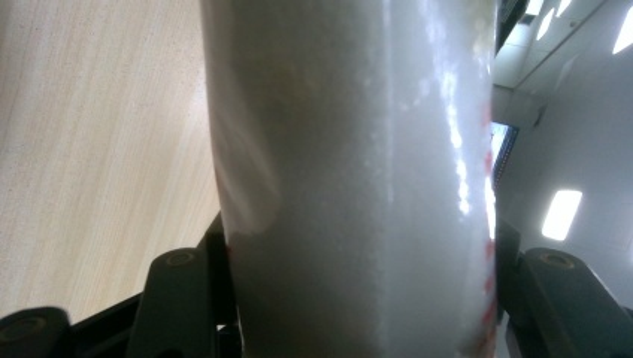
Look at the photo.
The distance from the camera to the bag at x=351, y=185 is 0.057 metres.
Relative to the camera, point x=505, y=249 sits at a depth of 0.073 metres.
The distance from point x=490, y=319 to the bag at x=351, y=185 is 0.042 metres.
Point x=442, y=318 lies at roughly 0.063 metres from the camera.
